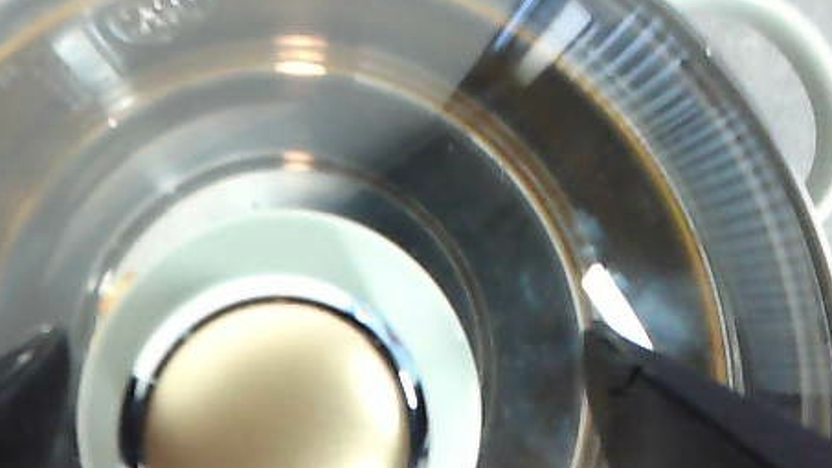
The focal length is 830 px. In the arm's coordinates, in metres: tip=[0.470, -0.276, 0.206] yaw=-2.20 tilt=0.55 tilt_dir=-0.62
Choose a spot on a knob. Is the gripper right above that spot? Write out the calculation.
Knob: at (272, 432)
Going straight down, the gripper lands at: (327, 353)
Offset right in the picture: about -0.009 m
Offset up in the picture: about -0.011 m
Picture right, in the arm's axes = (cos(yaw), sin(yaw)) = (cos(-2.20), sin(-2.20)) = (-0.589, -0.808)
Picture up, in the arm's axes = (-sin(yaw), cos(yaw)) = (0.808, -0.589)
Move = offset right * picture right + offset up * picture up = -0.009 * (-0.589, -0.808) + (-0.011) * (0.808, -0.589) = (-0.004, 0.014) m
Target = tip + move = (0.470, -0.276) + (-0.004, 0.014) = (0.466, -0.262) m
Length of the move = sqrt((-0.004)^2 + 0.014^2) = 0.015 m
Lined up (within 0.02 m)? 0.015 < 0.02, so yes
